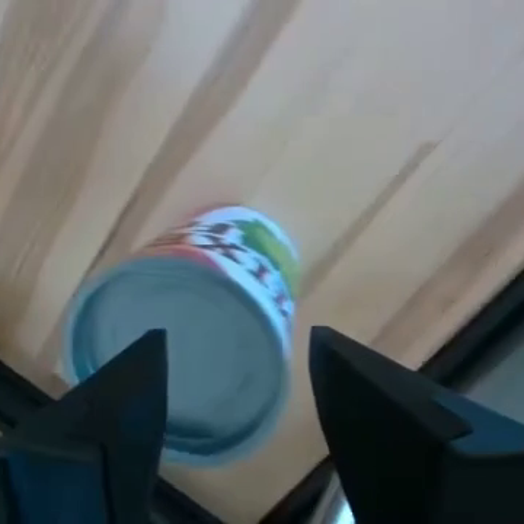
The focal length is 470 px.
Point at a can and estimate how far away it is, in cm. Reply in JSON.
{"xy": [181, 342], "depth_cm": 12.8}
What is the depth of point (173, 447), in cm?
13.1
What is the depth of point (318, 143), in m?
0.18
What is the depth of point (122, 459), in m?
0.07
